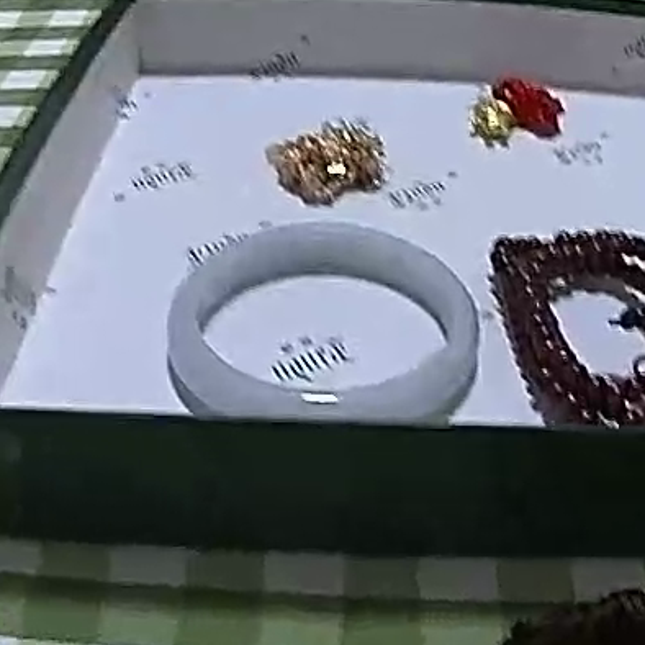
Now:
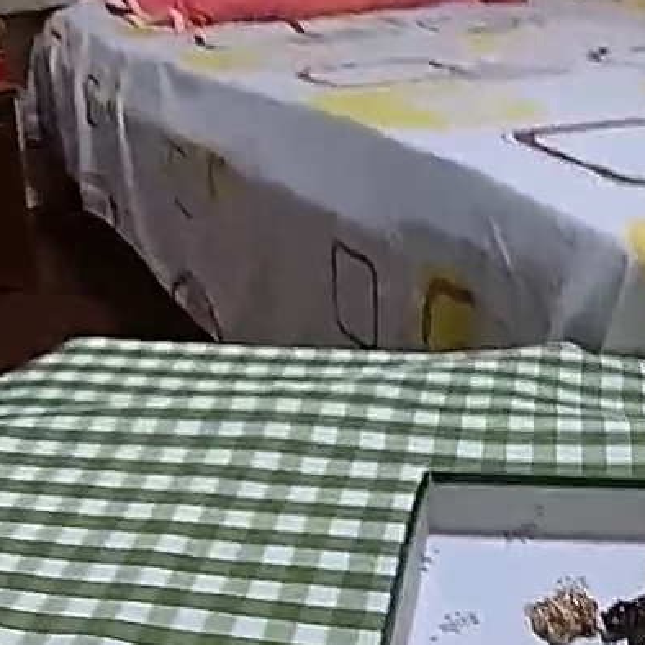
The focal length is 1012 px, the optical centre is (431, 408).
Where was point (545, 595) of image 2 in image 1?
[303, 133]
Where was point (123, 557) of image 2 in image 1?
out of view
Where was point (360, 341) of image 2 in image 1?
out of view
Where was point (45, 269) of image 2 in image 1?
out of view
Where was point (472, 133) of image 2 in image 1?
out of view
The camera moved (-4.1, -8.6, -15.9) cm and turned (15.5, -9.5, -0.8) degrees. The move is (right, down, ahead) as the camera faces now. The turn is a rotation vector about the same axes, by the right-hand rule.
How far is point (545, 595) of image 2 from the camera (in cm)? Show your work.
In image 1: (303, 133)
Lens distortion: too large to triangulate
Depth ≈ 46.7 cm
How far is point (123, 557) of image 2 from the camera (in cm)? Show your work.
In image 1: out of view, so can't triangulate
Depth ≈ 49.6 cm
